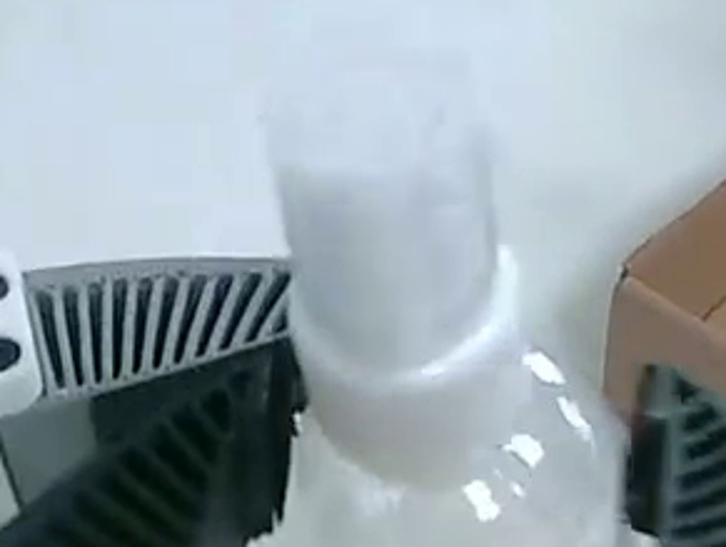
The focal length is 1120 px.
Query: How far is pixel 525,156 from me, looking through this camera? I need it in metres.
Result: Around 0.422 metres.
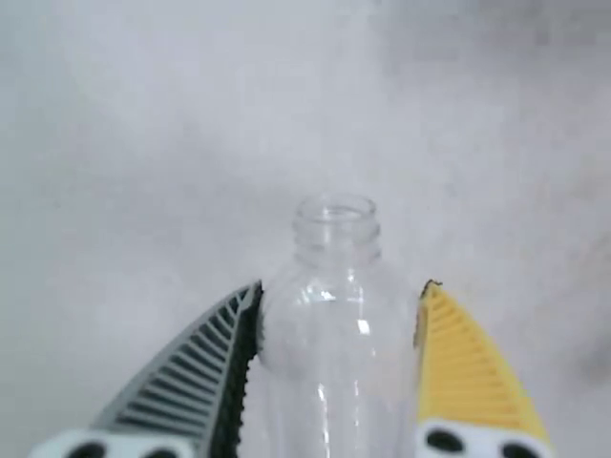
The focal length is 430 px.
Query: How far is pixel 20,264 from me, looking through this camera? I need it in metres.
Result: Around 0.205 metres.
